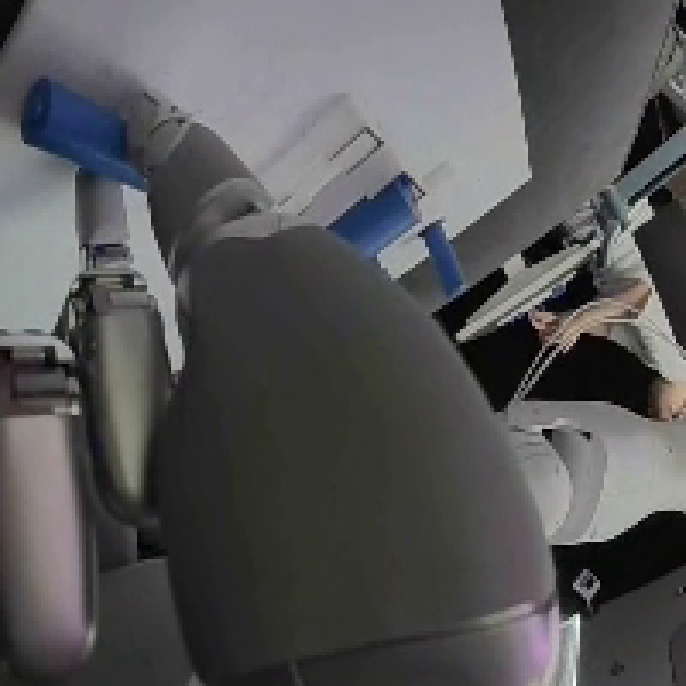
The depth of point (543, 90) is 26.7 centimeters.
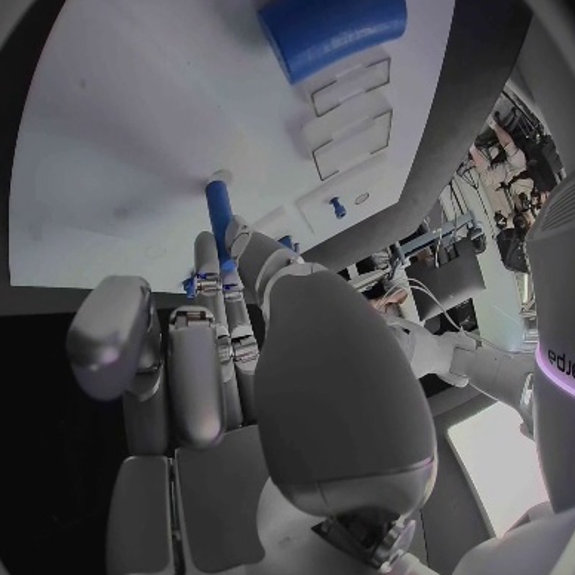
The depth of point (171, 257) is 19.7 centimeters.
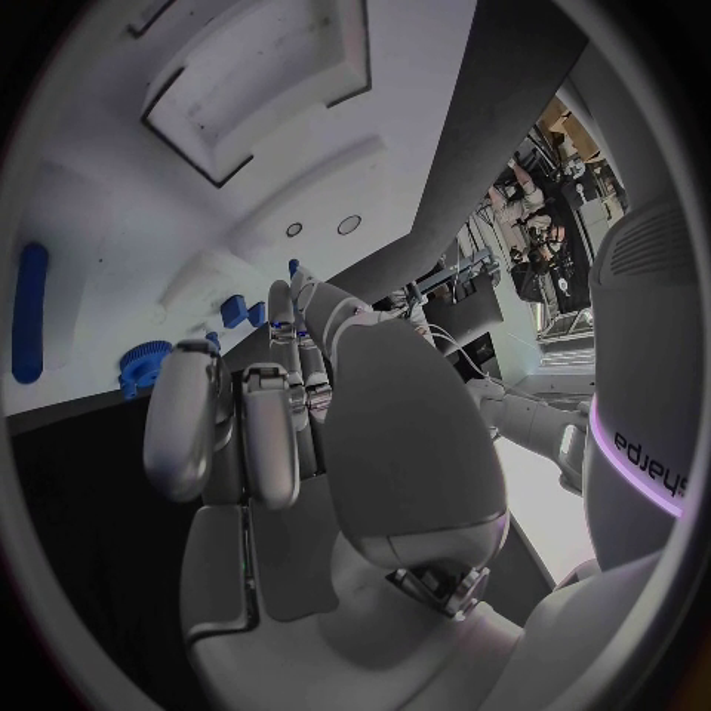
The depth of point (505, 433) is 36.6 centimeters.
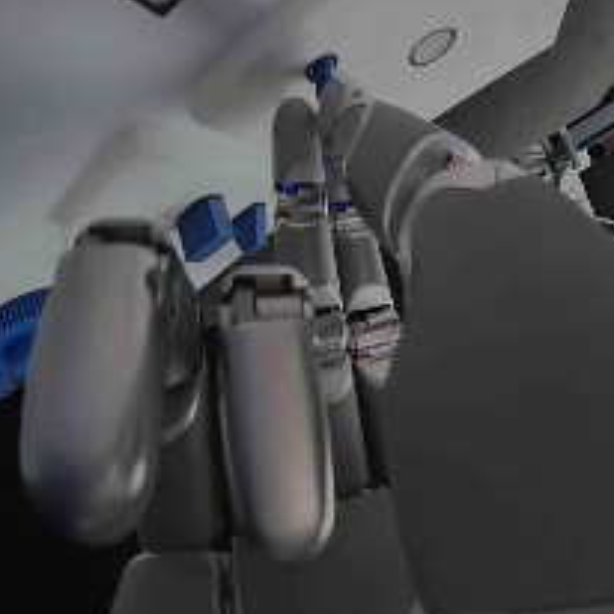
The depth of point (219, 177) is 17.2 centimeters.
